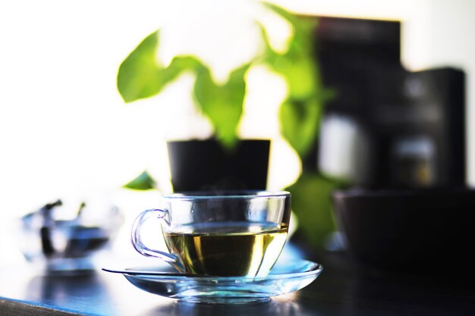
**Question:** I'd like the distance from the camera to the glass saucer. A rough figure will do.
**Answer:** In camera coordinates, the glass saucer has a depth of 0.62 metres.

**Question:** The glass teacup closer than 1.1 metres to the lens?
**Answer:** yes

**Question:** In terms of depth, which comes first from the camera: the point at column 276, row 214 or the potted plant near column 231, row 103?
**Answer:** Looking at the point at column 276, row 214 and the potted plant near column 231, row 103, what sits nearer the lens is the point at column 276, row 214.

